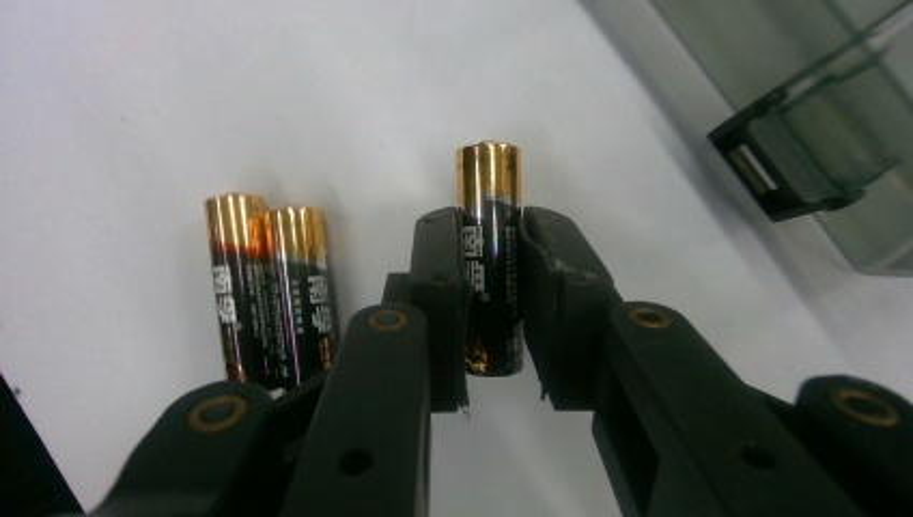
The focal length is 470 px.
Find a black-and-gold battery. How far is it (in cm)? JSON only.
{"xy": [235, 210], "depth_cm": 11.2}
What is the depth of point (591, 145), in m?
0.12
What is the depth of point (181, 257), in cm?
12.6
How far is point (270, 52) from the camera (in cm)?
12.6
